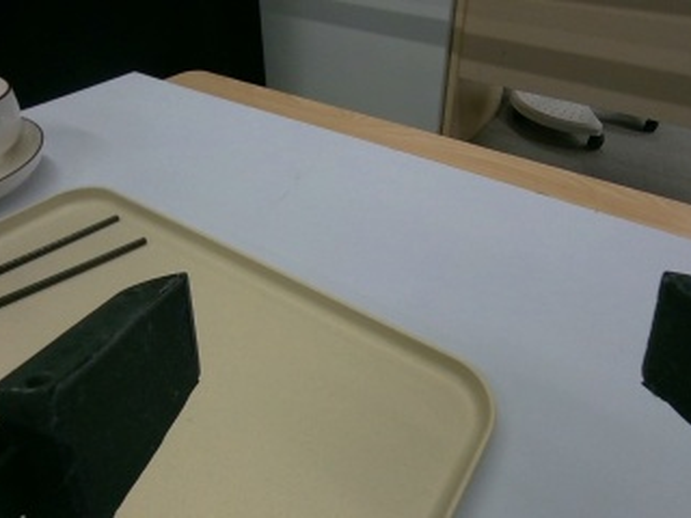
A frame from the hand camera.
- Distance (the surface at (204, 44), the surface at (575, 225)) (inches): 55.7
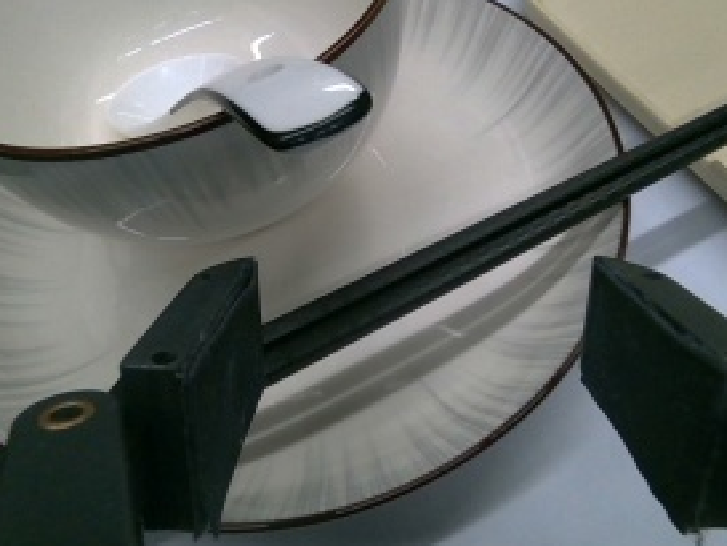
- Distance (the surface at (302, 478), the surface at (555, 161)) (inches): 4.3
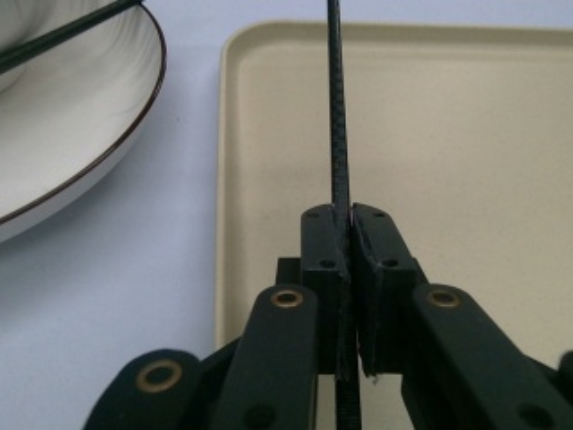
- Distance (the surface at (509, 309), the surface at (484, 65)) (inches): 6.1
